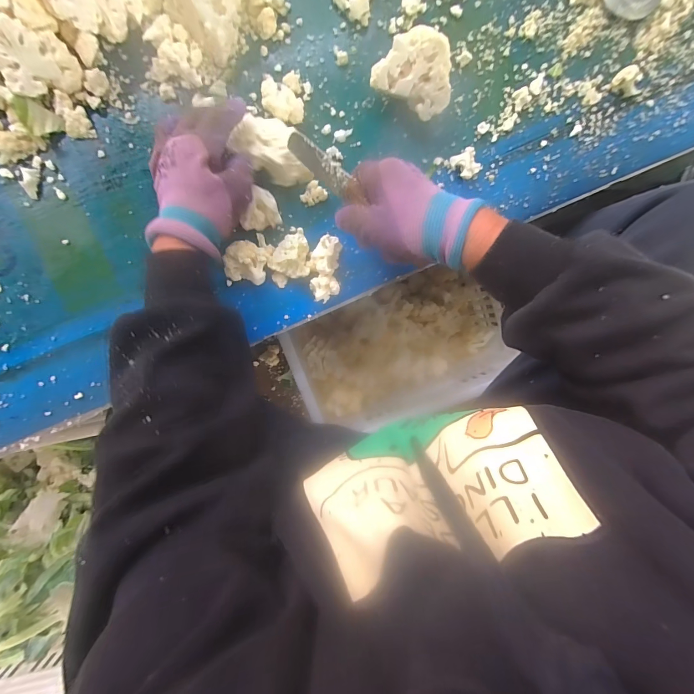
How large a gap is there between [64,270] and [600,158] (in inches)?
22.60

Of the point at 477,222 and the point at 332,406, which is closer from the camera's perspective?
the point at 477,222

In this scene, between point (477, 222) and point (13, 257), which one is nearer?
point (477, 222)

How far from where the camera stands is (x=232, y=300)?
1.237ft

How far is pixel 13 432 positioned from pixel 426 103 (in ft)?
1.790

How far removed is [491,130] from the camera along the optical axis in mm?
359

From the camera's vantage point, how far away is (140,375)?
0.251 meters

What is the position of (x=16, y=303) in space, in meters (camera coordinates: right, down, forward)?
(-0.334, -0.044, 0.348)

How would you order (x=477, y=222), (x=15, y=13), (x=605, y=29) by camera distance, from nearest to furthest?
(x=477, y=222)
(x=15, y=13)
(x=605, y=29)

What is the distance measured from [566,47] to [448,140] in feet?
0.489

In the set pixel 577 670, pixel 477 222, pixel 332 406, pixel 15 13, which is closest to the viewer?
pixel 577 670

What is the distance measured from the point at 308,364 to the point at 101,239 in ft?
1.021

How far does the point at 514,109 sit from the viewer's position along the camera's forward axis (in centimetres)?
35.6

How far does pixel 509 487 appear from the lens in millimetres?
198

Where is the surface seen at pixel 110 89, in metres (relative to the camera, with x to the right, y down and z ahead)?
(-0.234, -0.255, 0.342)

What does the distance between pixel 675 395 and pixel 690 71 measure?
1.300 ft

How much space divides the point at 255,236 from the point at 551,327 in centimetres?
28.8

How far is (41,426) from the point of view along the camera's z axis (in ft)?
1.232

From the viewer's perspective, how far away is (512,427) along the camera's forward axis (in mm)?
225

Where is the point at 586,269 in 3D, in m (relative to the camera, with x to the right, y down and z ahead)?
(0.149, -0.048, 0.215)

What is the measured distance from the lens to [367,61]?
13.79 inches

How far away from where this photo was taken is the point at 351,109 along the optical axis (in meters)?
0.355
